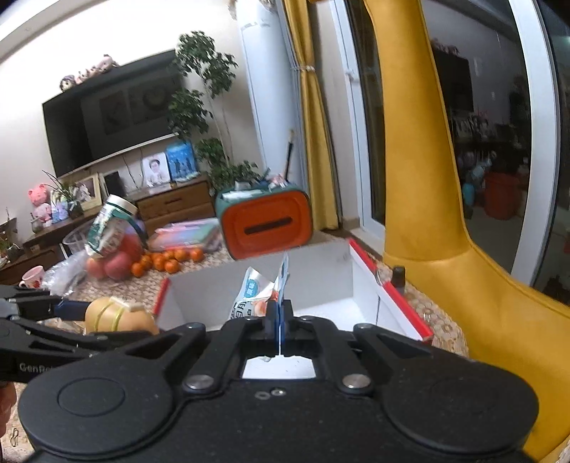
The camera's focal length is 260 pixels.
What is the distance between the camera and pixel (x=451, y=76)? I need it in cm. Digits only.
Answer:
145.9
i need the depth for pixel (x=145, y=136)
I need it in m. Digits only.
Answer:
1.689
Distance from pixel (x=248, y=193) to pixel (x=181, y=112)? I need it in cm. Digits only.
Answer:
133.5
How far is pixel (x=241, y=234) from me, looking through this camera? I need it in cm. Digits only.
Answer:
52.9
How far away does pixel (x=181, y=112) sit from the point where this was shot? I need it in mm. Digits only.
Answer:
1490
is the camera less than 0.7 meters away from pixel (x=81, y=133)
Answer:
no
